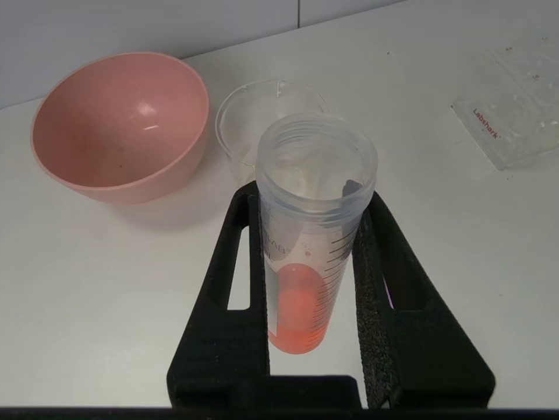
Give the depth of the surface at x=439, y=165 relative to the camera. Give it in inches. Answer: 14.4
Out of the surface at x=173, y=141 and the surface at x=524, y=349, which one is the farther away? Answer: surface at x=173, y=141
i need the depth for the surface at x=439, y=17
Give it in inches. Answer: 18.1
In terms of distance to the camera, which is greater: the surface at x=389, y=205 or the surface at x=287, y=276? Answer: surface at x=389, y=205
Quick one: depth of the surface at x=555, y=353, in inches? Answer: 11.3
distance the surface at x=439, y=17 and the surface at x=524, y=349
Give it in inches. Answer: 15.0
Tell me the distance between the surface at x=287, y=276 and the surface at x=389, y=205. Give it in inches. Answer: 9.8
